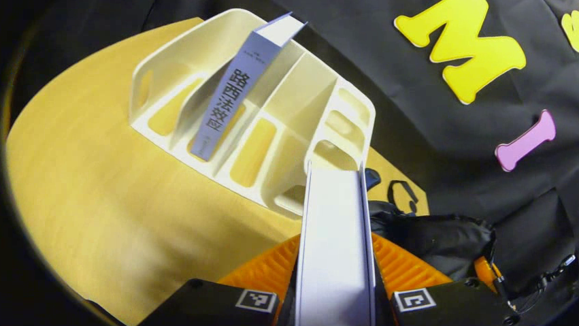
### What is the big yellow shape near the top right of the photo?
A letter M

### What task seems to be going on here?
The gripper seems to be putting a book into the cream-coloured rack or taking one out of it.

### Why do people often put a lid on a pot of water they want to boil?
The lid keeps heat in, so the water boils sooner.

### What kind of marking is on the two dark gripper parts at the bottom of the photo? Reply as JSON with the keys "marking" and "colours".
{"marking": "square tag-like marker", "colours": ["black", "white"]}

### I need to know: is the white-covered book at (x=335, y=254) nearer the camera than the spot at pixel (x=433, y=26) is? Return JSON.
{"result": true}

